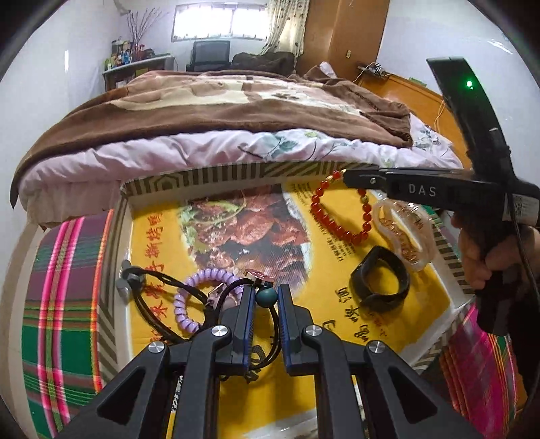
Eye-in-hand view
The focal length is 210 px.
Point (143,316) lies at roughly 12 cm from the camera.
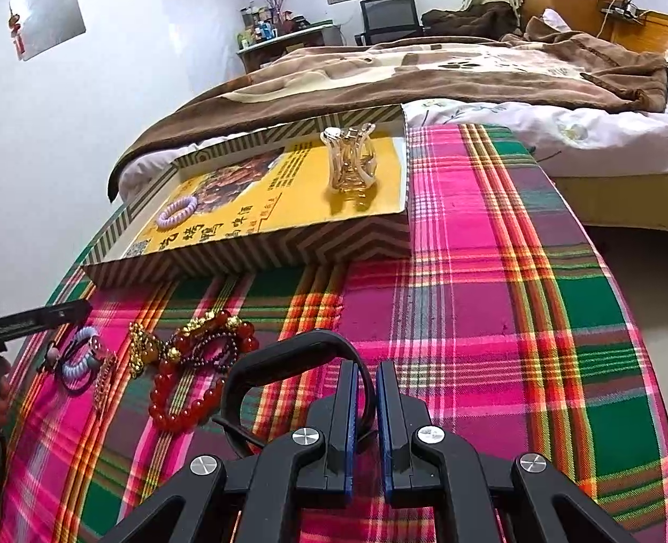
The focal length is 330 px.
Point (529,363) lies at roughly 13 cm from the camera.
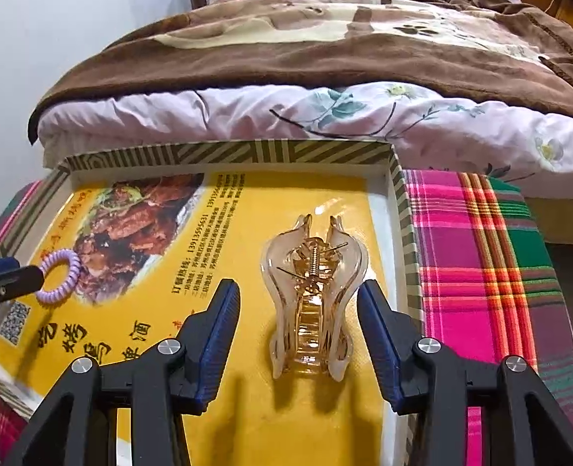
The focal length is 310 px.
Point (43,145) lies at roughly 60 cm from the camera.
